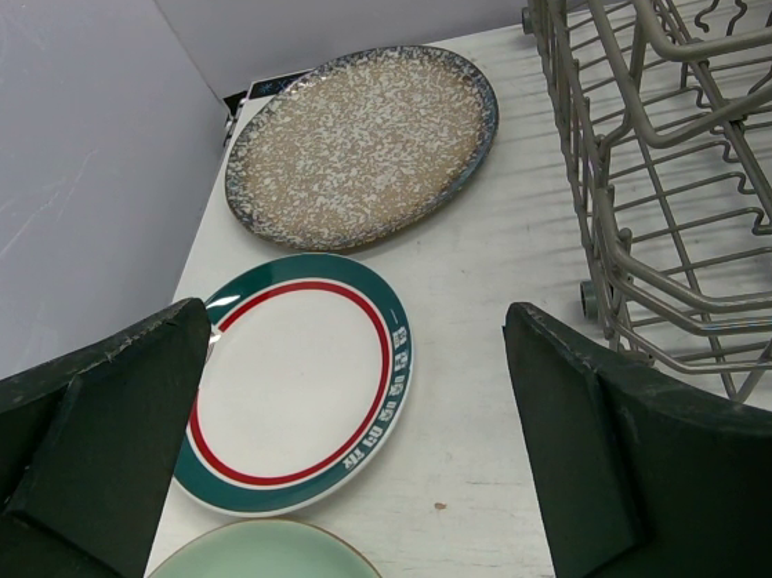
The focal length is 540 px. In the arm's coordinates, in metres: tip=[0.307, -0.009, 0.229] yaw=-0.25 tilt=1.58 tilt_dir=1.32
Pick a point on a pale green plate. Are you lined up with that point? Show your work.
Pale green plate: at (253, 549)
Where the gripper would land, going straight down: (468, 517)
Error right in the picture ~ -0.128 m
Error up in the picture ~ -0.014 m
Picture right, in the arm's axes = (cos(yaw), sin(yaw)) = (cos(-0.25), sin(-0.25)) = (0.969, -0.247)
Picture up, in the arm's axes = (-sin(yaw), cos(yaw)) = (0.247, 0.969)
Move = error right * picture right + error up * picture up = -0.128 * (0.969, -0.247) + (-0.014) * (0.247, 0.969) = (-0.127, 0.018) m
Target = tip + move = (0.307, -0.009) + (-0.127, 0.018) = (0.180, 0.009) m
Length of the move = sqrt((-0.127)**2 + 0.018**2) = 0.128 m
Lined up (within 0.02 m)? 0.128 >= 0.02, so no
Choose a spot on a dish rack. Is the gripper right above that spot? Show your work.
Dish rack: at (722, 178)
Where the gripper would land, going straight down: (468, 517)
Error right in the picture ~ 0.205 m
Error up in the picture ~ 0.201 m
Picture right, in the arm's axes = (cos(yaw), sin(yaw)) = (cos(-0.25), sin(-0.25)) = (0.969, -0.247)
Picture up, in the arm's axes = (-sin(yaw), cos(yaw)) = (0.247, 0.969)
Move = error right * picture right + error up * picture up = 0.205 * (0.969, -0.247) + 0.201 * (0.247, 0.969) = (0.248, 0.144) m
Target = tip + move = (0.307, -0.009) + (0.248, 0.144) = (0.555, 0.135) m
Length of the move = sqrt(0.248**2 + 0.144**2) = 0.287 m
Lined up (within 0.02 m)? 0.287 >= 0.02, so no
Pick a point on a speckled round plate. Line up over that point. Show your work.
Speckled round plate: at (373, 140)
Where the gripper would land, going straight down: (468, 517)
Error right in the picture ~ -0.054 m
Error up in the picture ~ 0.342 m
Picture right, in the arm's axes = (cos(yaw), sin(yaw)) = (cos(-0.25), sin(-0.25)) = (0.969, -0.247)
Picture up, in the arm's axes = (-sin(yaw), cos(yaw)) = (0.247, 0.969)
Move = error right * picture right + error up * picture up = -0.054 * (0.969, -0.247) + 0.342 * (0.247, 0.969) = (0.032, 0.345) m
Target = tip + move = (0.307, -0.009) + (0.032, 0.345) = (0.339, 0.336) m
Length of the move = sqrt(0.032**2 + 0.345**2) = 0.346 m
Lined up before moving (within 0.02 m)? 0.346 >= 0.02, so no
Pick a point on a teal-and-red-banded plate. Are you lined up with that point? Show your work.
Teal-and-red-banded plate: at (305, 381)
Where the gripper would land, going straight down: (468, 517)
Error right in the picture ~ -0.106 m
Error up in the picture ~ 0.097 m
Picture right, in the arm's axes = (cos(yaw), sin(yaw)) = (cos(-0.25), sin(-0.25)) = (0.969, -0.247)
Picture up, in the arm's axes = (-sin(yaw), cos(yaw)) = (0.247, 0.969)
Move = error right * picture right + error up * picture up = -0.106 * (0.969, -0.247) + 0.097 * (0.247, 0.969) = (-0.079, 0.120) m
Target = tip + move = (0.307, -0.009) + (-0.079, 0.120) = (0.228, 0.111) m
Length of the move = sqrt((-0.079)**2 + 0.120**2) = 0.144 m
Lined up (within 0.02 m)? 0.144 >= 0.02, so no
